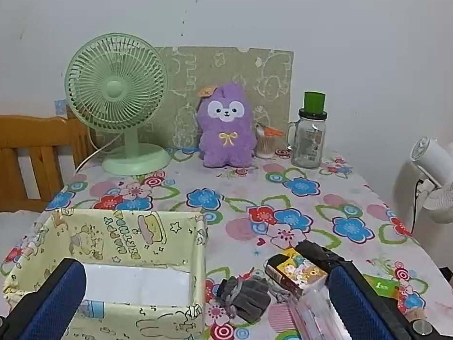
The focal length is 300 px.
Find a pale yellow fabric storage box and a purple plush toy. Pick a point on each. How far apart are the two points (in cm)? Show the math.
Pale yellow fabric storage box: pixel (92, 236), depth ≈ 36.7 cm
Purple plush toy: pixel (228, 140), depth ≈ 70.0 cm
Difference in the image plane ≈ 26.1 cm
Depth difference = 70.0 - 36.7 = 33.3 cm
Total distance = sqrt(difference in the image plane^2 + depth difference^2) = sqrt(26.1^2 + 33.3^2) = 42.3 cm
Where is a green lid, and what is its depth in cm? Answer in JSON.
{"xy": [314, 99], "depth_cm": 65.7}
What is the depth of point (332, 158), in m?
0.781
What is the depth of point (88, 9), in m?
0.676
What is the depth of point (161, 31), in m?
0.714
